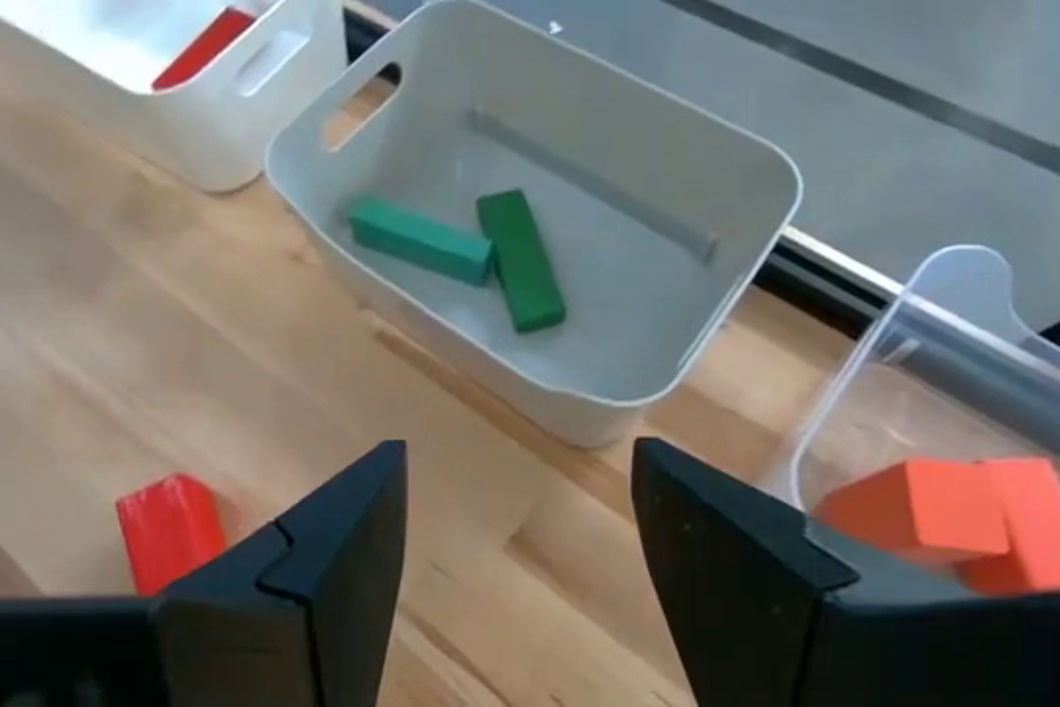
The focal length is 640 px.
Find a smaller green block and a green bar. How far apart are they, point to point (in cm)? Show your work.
Smaller green block: at (397, 232), depth ≈ 31.7 cm
Green bar: at (509, 226), depth ≈ 32.6 cm
Offset across the image ≈ 5.6 cm
Depth offset = 32.6 - 31.7 = 0.9 cm
Straight-line distance = √(offset across the image² + depth offset²) = √(5.6² + 0.9²) = 5.7 cm
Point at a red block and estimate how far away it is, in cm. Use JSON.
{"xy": [169, 519], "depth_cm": 25.5}
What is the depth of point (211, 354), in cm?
32.1
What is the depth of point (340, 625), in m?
0.068
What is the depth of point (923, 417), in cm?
29.4
